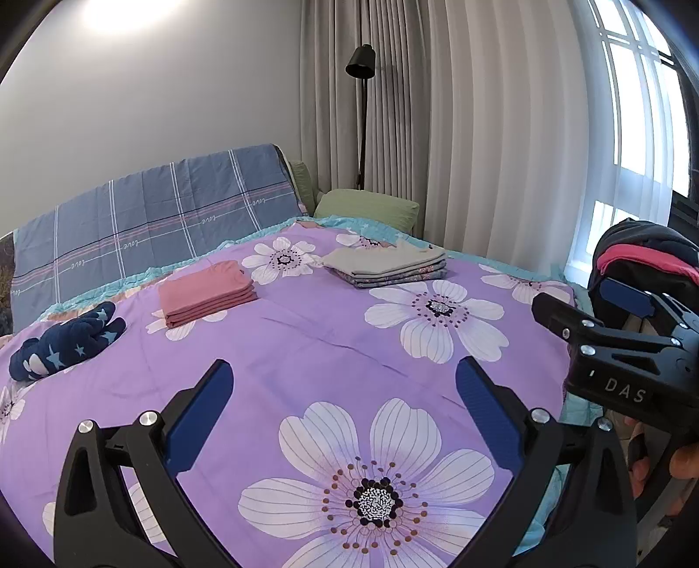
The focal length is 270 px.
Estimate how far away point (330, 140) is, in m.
1.385
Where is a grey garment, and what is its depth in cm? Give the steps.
Pixel: (360, 263)
Endpoints: (329, 267), (444, 250)
Apparent span = √((444 − 329)² + (267 − 250)²) = 116 px
Real span ≈ 24.5 cm
Depth = focal length × real span ÷ apparent span = 270 × 24.5 ÷ 116 = 57.0 cm
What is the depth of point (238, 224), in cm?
108.1
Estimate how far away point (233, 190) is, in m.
1.104
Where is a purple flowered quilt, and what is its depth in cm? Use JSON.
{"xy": [345, 452], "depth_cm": 23.1}
